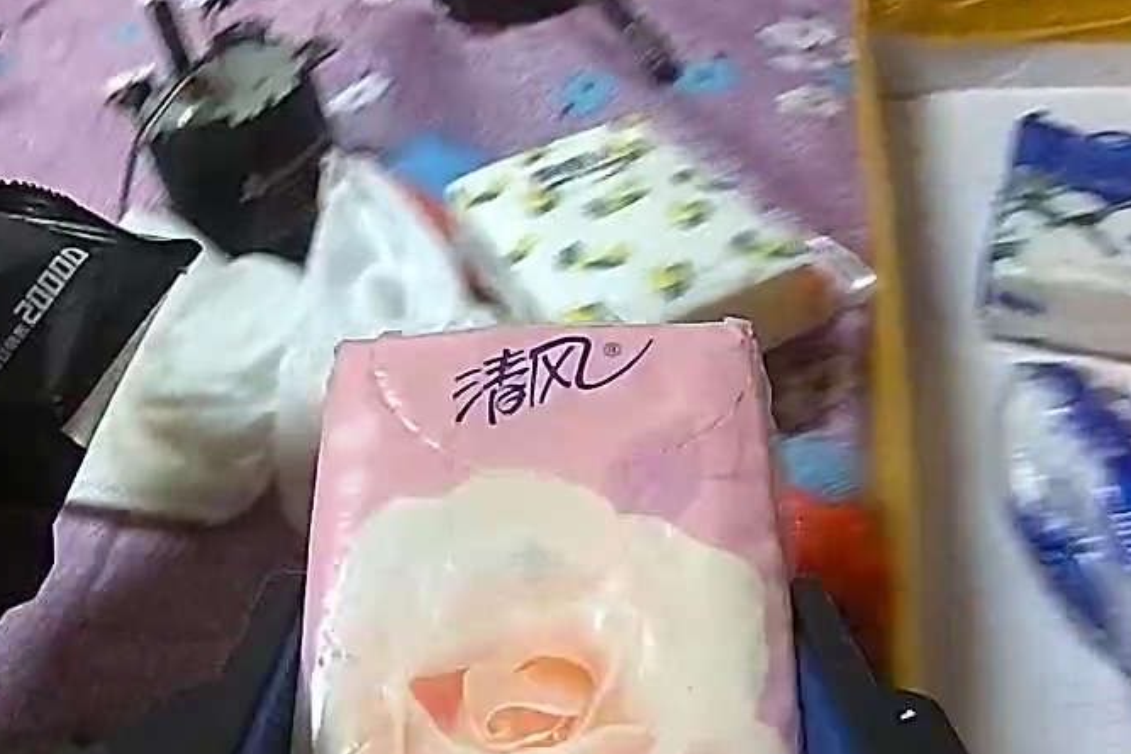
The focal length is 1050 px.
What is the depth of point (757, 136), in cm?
32.5
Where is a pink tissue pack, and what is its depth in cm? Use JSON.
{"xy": [546, 726], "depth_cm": 9.7}
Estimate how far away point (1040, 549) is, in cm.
16.5
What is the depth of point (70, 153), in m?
0.413
